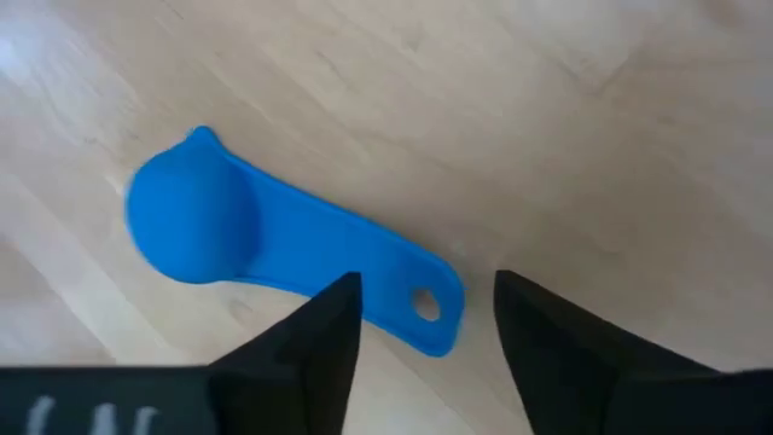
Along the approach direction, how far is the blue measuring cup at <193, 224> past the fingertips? About 1.8cm.
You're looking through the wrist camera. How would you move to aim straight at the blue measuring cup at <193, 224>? Left: 7.1cm and up: 1.2cm.
